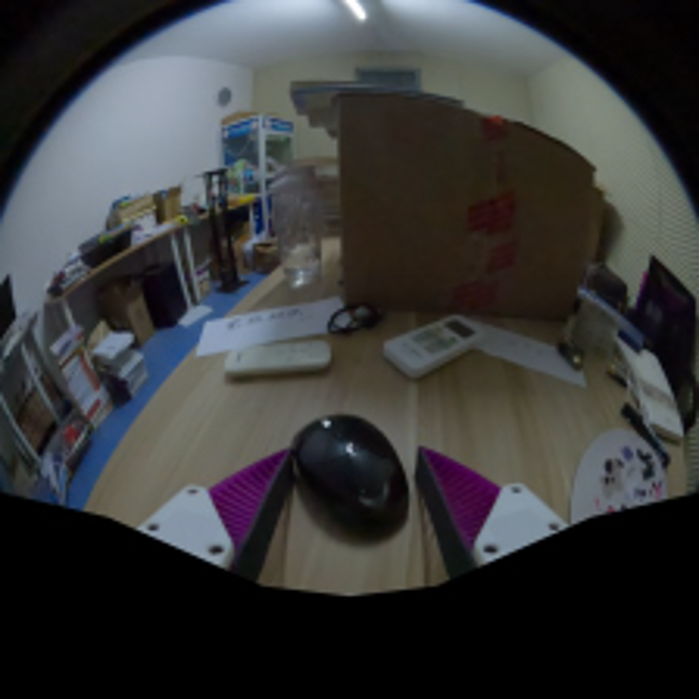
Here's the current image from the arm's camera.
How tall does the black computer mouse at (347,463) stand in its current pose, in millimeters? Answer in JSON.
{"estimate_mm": 41}
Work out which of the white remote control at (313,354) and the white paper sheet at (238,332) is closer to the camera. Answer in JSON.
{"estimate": "white remote control"}
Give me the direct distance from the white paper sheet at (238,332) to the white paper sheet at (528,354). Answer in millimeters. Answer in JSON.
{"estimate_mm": 403}
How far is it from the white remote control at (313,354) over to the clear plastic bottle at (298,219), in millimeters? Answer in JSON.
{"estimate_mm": 255}
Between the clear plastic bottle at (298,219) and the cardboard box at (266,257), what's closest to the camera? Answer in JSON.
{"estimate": "clear plastic bottle"}
